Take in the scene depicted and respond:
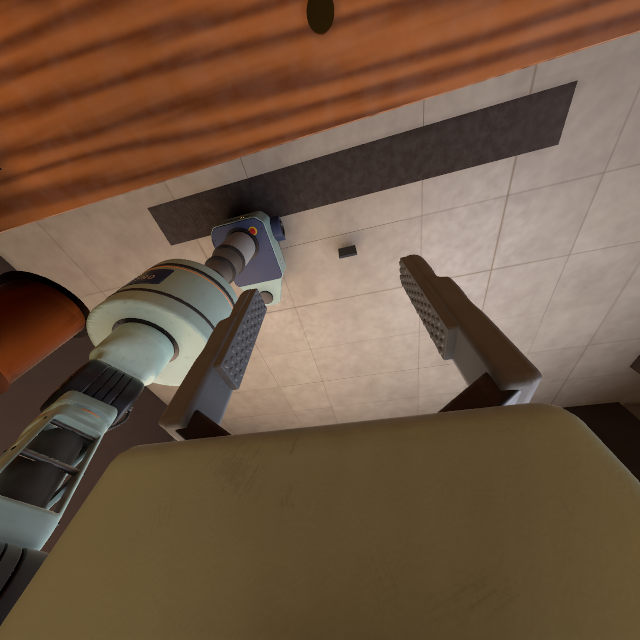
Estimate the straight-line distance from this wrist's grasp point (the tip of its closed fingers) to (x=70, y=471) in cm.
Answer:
44.5

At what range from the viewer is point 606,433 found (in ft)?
7.908

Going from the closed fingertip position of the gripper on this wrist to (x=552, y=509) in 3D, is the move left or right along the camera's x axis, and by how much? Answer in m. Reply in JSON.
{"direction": "right", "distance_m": 0.023}

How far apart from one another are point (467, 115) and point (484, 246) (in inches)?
30.44

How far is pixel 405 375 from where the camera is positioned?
2.414 meters

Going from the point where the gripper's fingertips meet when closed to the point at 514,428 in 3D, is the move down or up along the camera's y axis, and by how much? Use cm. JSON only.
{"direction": "down", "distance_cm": 3.6}

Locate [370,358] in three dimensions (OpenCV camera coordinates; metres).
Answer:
(0.499, 0.381, 2.271)

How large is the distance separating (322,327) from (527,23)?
5.818ft

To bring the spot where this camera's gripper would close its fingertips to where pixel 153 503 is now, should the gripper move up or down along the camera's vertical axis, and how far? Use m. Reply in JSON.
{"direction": "down", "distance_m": 0.051}

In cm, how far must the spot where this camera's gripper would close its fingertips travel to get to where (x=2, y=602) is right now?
33.3

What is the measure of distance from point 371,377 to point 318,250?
1.486 meters

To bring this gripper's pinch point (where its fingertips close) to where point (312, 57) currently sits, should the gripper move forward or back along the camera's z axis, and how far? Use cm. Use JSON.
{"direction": "forward", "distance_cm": 31.6}

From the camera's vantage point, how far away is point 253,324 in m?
0.121

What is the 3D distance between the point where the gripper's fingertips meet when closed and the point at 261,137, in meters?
0.575

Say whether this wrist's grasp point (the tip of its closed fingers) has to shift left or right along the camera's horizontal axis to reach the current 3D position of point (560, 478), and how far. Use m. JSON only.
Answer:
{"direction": "right", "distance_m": 0.025}

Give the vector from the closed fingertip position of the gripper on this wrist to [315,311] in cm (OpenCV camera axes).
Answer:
(-4.3, -5.2, 180.9)

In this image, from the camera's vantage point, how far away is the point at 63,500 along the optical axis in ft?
0.891

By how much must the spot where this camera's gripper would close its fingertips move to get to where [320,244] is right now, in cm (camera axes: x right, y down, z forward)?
(-0.1, -50.4, 146.3)

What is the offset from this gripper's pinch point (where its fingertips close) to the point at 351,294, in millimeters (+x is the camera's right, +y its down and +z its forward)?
(247, -183, 1701)

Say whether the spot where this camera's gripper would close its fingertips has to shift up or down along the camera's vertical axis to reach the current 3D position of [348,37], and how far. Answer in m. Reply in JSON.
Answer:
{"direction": "up", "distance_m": 0.512}
